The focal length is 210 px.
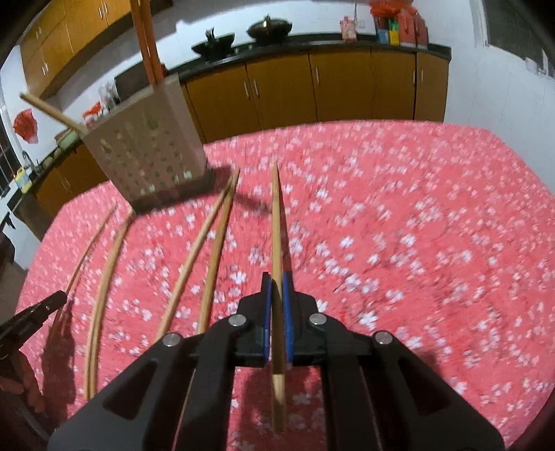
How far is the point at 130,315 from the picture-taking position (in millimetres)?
154

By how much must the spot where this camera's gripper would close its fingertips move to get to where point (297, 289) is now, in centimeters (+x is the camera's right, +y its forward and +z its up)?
(1.4, 2.3, -1.0)

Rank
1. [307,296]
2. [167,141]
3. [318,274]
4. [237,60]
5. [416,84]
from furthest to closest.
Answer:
[416,84] > [237,60] > [167,141] > [318,274] > [307,296]

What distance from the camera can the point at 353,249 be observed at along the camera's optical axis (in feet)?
0.543

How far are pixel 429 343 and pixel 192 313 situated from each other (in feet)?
0.587

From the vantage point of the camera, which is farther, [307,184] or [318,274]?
[307,184]

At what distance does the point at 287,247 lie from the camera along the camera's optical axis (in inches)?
7.05

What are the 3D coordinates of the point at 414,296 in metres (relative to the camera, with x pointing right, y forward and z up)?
(0.101, 0.126, -0.052)

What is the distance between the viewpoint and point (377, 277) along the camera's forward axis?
0.144 metres

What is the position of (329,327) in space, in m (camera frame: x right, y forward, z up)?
(0.020, 0.075, -0.039)

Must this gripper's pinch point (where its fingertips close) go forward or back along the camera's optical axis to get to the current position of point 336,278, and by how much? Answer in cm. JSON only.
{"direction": "forward", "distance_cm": 2.2}

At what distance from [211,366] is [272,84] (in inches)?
53.81

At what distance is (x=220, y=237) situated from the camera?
0.657 ft

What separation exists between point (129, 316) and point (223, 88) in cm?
130.4

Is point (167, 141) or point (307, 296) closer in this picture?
point (307, 296)

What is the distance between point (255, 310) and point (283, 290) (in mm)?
21

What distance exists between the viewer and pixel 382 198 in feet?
0.647

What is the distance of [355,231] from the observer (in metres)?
0.177

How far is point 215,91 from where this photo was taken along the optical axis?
1070 mm

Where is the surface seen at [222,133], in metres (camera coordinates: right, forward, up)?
(-0.358, 1.293, 0.615)

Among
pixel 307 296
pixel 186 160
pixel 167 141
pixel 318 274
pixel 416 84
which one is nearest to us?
pixel 307 296

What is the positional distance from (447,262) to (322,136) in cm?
25.1

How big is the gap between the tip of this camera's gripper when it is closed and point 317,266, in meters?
0.045

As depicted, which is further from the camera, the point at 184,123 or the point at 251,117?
the point at 251,117

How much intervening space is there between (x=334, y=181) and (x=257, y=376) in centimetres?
20.2

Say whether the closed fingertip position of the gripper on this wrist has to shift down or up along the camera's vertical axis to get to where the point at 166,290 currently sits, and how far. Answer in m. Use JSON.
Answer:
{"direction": "down", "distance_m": 0.022}

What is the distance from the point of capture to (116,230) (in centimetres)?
24.7
